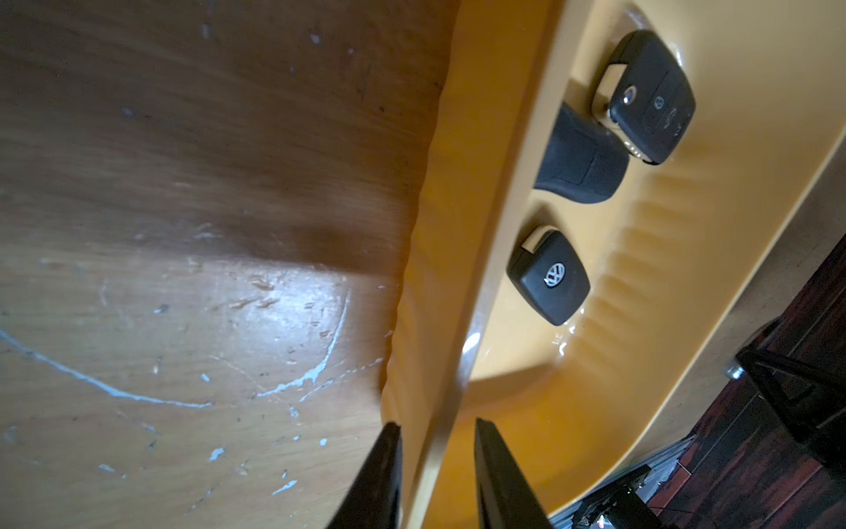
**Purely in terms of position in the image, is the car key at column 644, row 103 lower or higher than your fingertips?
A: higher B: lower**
A

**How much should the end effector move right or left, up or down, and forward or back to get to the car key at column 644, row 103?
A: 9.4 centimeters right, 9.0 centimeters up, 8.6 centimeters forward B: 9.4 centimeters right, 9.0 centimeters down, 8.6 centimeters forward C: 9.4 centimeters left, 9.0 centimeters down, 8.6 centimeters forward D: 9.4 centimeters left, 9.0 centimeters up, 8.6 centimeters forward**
A

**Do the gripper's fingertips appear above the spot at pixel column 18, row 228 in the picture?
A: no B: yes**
A

